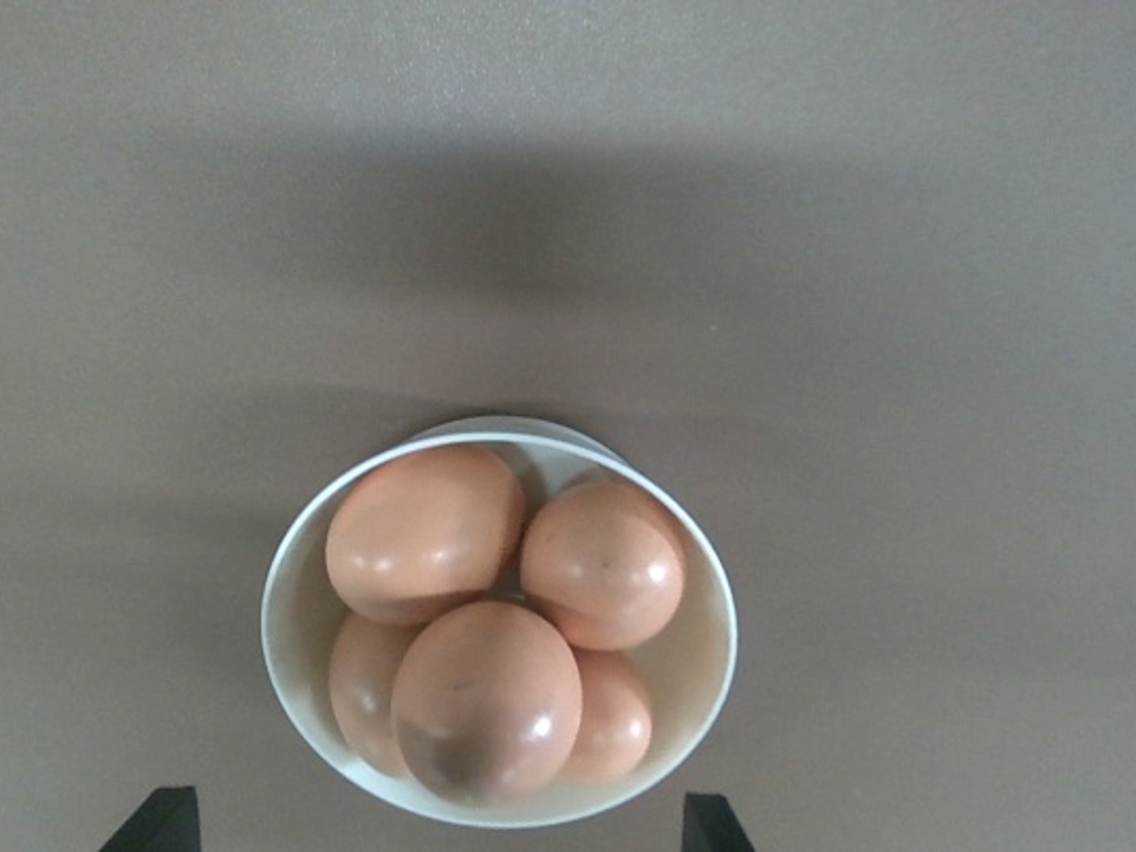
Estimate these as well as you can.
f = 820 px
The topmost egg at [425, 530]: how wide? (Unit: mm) It's about 51 mm across.
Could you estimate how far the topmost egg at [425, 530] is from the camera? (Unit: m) Close to 0.192 m.
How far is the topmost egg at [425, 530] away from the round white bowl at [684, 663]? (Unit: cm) Estimated: 8.1 cm.
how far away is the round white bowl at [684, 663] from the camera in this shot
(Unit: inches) The camera is 8.6 in from the round white bowl at [684, 663].
